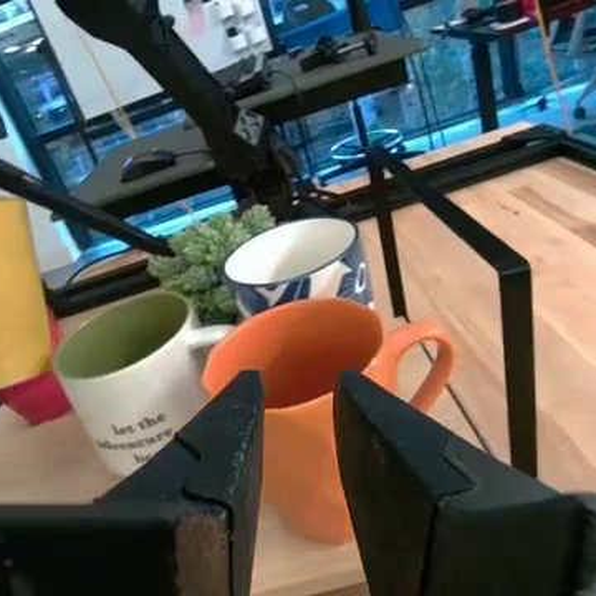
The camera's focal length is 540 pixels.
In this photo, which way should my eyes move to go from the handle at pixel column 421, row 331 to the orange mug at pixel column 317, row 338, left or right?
left
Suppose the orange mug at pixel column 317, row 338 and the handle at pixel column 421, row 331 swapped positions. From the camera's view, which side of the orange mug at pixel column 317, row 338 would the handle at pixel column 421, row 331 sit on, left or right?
left
